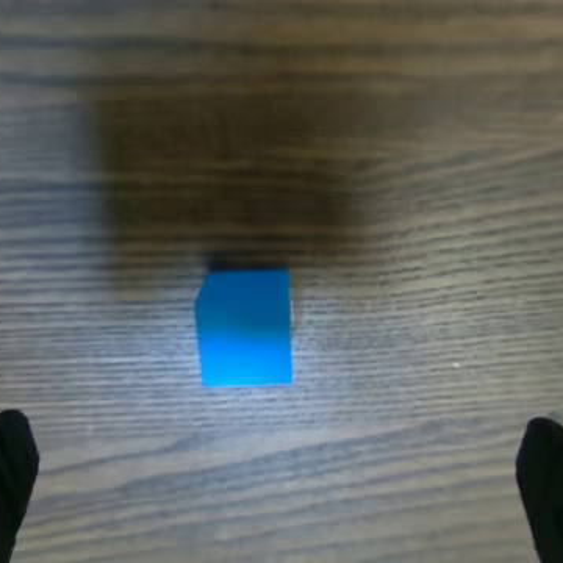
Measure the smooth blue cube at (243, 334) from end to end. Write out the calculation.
True size ≈ 3.4 cm
Edge pixels: (242, 272), (244, 386)
Size in pixels = √((244 − 242)² + (386 − 272)²) = 114 px
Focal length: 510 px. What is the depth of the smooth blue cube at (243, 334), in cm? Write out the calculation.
Depth = focal length × true size ÷ size in pixels = 510 × 3.4 ÷ 114 = 15.2 cm
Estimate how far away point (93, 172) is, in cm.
15.1
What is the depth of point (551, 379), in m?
0.173
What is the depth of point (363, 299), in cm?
16.4
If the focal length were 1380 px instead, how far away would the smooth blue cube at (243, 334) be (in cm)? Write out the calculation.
Depth = focal length × true size ÷ size in pixels = 1380 × 3.4 ÷ 114 = 41.2 cm
